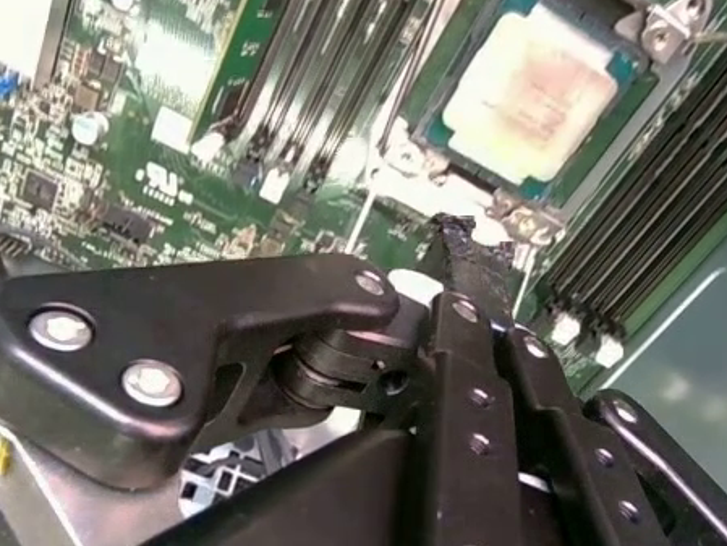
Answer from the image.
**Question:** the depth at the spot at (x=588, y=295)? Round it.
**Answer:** 0.24 m or so.

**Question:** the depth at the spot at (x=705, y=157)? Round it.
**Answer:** 0.21 m or so.

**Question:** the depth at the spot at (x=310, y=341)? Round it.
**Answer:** 0.11 m or so.

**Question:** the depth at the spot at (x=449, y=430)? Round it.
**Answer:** 0.08 m or so.

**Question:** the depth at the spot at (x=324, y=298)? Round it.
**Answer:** 0.10 m or so.

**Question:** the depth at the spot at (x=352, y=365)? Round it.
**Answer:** 0.11 m or so.

